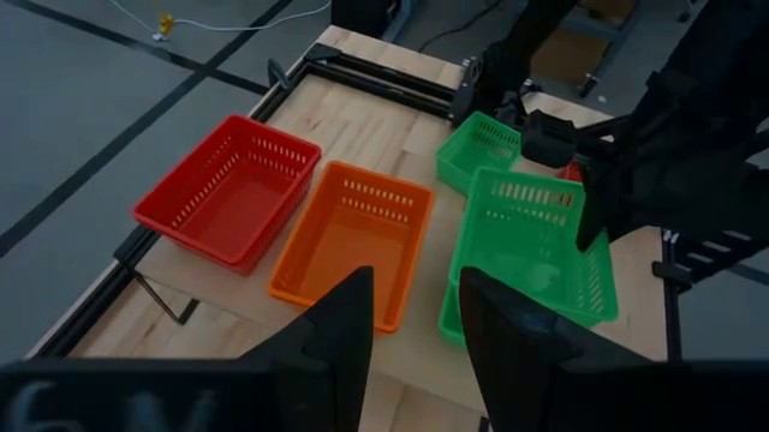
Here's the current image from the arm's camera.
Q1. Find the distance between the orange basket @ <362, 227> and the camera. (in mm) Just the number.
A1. 416

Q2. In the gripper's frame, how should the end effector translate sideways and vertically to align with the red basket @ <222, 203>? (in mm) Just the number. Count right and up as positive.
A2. -186, -70

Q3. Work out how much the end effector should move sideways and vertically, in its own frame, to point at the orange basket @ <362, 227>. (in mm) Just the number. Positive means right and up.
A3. -37, -94

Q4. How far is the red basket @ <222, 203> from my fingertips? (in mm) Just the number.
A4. 359

